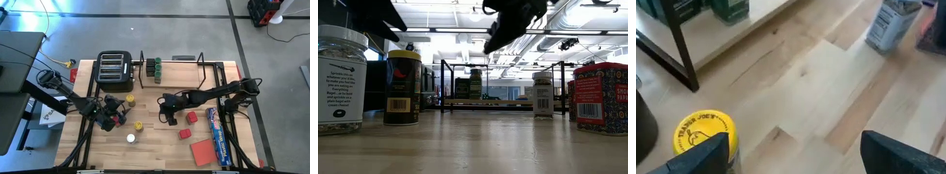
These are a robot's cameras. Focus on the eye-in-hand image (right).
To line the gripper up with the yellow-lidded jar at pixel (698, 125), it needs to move 65 millimeters left.
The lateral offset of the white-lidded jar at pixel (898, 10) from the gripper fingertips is 168 millimeters right.
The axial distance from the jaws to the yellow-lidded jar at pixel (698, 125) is 83 millimeters.
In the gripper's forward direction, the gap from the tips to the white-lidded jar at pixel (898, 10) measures 273 millimeters.
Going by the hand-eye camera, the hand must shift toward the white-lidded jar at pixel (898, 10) up.
